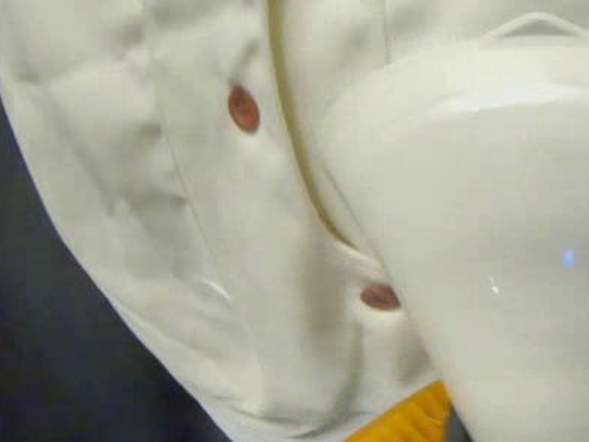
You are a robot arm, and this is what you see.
Input: Which one is farther, camera-wise: the spot at pixel (x=226, y=159) or the spot at pixel (x=427, y=401)? Answer in a sentence.
Output: In terms of distance to the camera, between the spot at pixel (x=226, y=159) and the spot at pixel (x=427, y=401) the larger belongs to the spot at pixel (x=226, y=159).
Input: So how far away from us is the spot at pixel (x=156, y=125) in this picture, in inches? Answer in a sentence.
Output: The estimated depth of the spot at pixel (x=156, y=125) from the camera is 9 inches.
Input: Please compare the spot at pixel (x=467, y=423) and the spot at pixel (x=214, y=142) and say which is nearer to the camera. Answer in a sentence.
Output: Of the spot at pixel (x=467, y=423) and the spot at pixel (x=214, y=142), the shallower in depth is the spot at pixel (x=467, y=423).
Input: Distance of the spot at pixel (x=296, y=78) from the lens, in inches? Answer in a sentence.
Output: The spot at pixel (x=296, y=78) has a depth from the camera of 7 inches.
